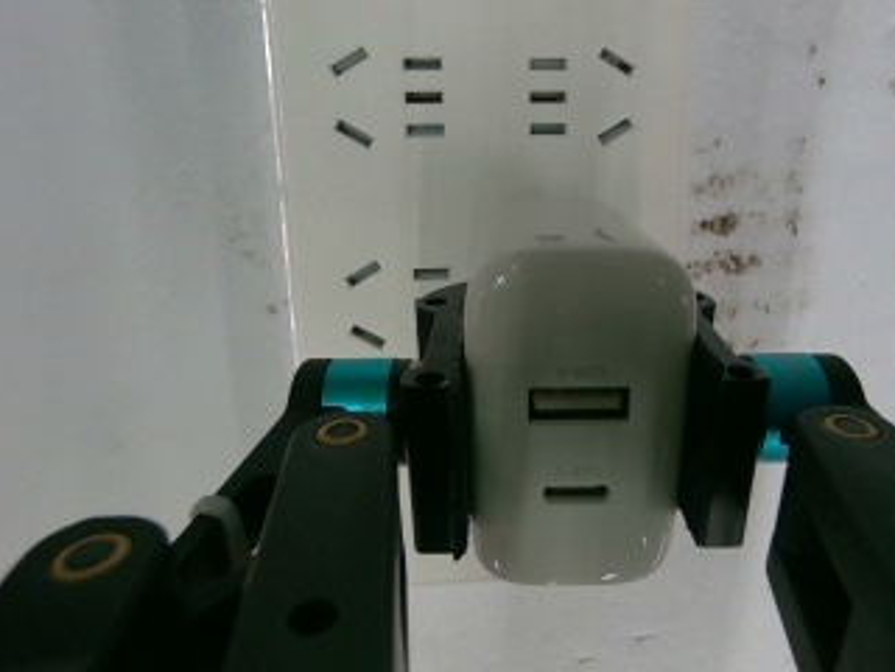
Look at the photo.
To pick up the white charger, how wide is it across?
About 1.2 inches across.
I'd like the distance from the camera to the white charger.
Close to 3.3 inches.
